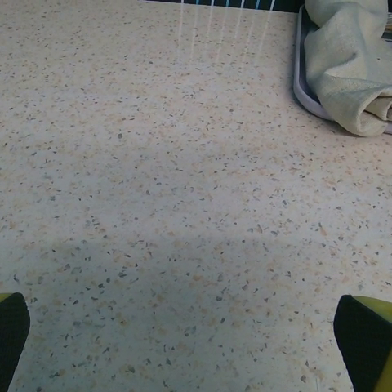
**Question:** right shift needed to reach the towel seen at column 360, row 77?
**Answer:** yes

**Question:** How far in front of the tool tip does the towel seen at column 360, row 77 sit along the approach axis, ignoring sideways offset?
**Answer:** 0.197 m

